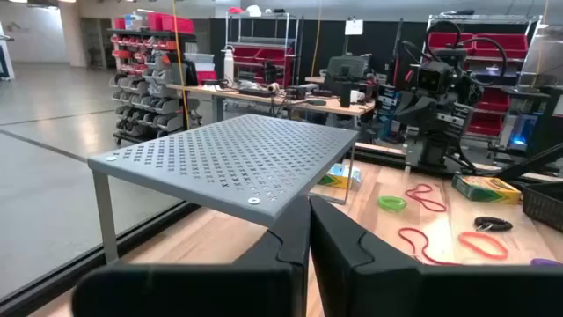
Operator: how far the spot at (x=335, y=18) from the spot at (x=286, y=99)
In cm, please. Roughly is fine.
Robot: 254 cm
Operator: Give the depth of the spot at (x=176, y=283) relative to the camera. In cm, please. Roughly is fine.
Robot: 3 cm
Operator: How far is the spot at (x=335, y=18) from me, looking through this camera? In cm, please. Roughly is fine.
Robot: 402 cm
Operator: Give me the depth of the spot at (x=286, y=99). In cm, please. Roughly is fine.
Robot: 214 cm
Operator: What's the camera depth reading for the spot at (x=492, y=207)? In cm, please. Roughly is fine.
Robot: 55 cm
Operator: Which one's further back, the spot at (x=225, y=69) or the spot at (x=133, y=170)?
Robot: The spot at (x=225, y=69)
